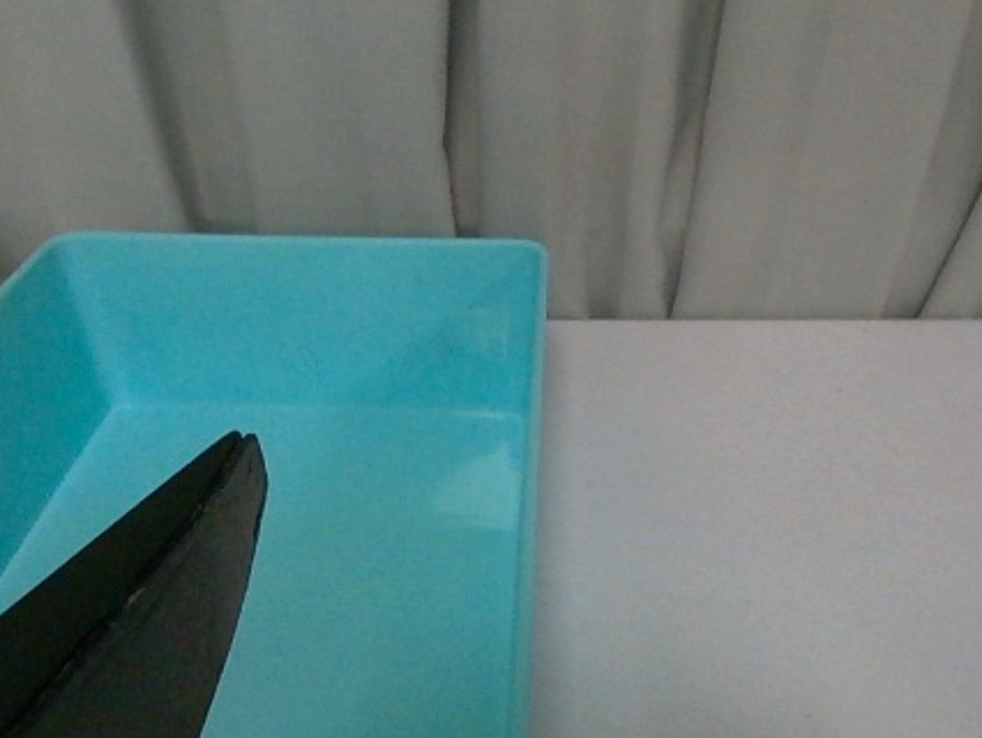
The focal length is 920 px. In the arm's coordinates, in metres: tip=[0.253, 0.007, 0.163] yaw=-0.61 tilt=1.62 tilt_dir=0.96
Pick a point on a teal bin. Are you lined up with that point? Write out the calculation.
Teal bin: pixel (381, 360)
Where the gripper would land if lowered vertically: below the image
Offset right in the image ~ -0.083 m
Offset up in the image ~ 0.307 m
Image right, in the arm's axes = (cos(yaw), sin(yaw)) = (cos(-0.61), sin(-0.61)) = (0.820, -0.573)
Image up, in the arm's axes = (-sin(yaw), cos(yaw)) = (0.573, 0.820)
Move = offset right * image right + offset up * image up = -0.083 * (0.820, -0.573) + 0.307 * (0.573, 0.820) = (0.108, 0.299) m
Target = tip + move = (0.253, 0.007) + (0.108, 0.299) = (0.361, 0.306) m
Distance to move = sqrt(0.108**2 + 0.299**2) = 0.318 m
Lined up (within 0.02 m)? 0.318 >= 0.02, so no
